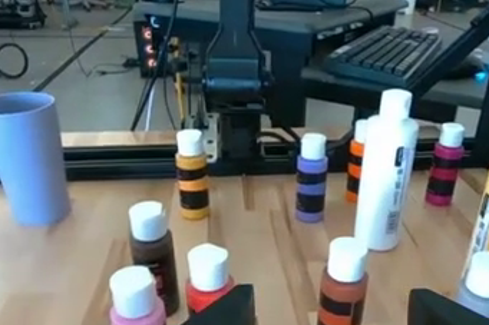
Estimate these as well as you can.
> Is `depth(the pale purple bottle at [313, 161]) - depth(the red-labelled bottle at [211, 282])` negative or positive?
positive
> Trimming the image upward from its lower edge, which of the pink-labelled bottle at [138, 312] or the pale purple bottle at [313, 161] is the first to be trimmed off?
the pink-labelled bottle
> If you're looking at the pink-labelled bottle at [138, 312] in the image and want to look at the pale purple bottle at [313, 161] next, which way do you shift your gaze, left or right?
right
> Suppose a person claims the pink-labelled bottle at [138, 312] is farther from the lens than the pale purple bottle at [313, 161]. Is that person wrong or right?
wrong
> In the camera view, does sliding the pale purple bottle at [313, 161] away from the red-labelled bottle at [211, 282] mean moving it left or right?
right
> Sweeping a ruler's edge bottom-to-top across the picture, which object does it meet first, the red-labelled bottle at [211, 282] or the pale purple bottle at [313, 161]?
the red-labelled bottle
